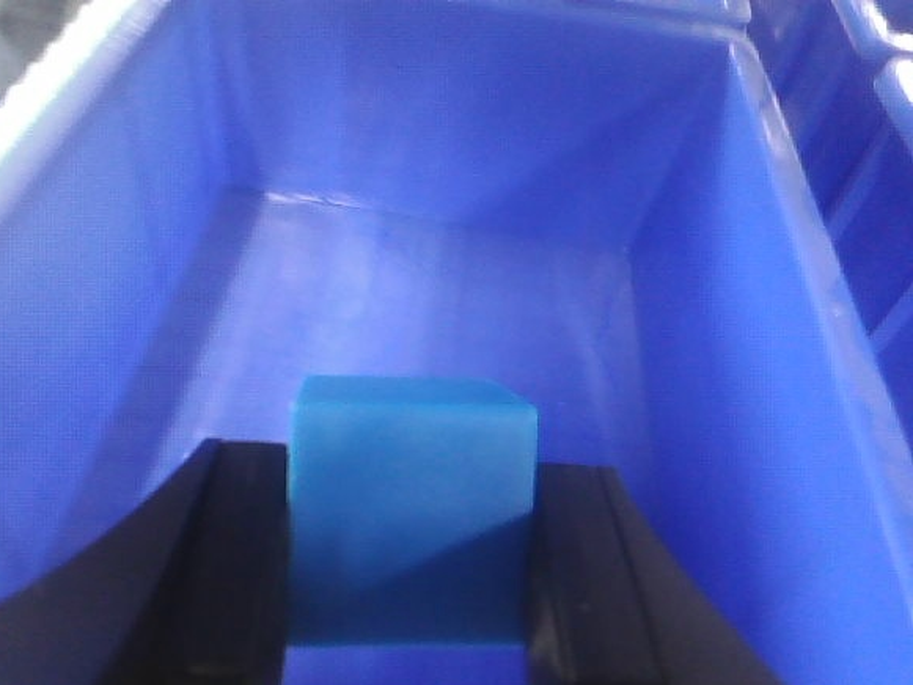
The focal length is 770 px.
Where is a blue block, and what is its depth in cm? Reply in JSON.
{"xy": [412, 475], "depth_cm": 10.0}
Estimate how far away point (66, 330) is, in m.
0.366
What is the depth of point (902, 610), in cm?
23.5
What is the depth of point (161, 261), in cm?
47.3
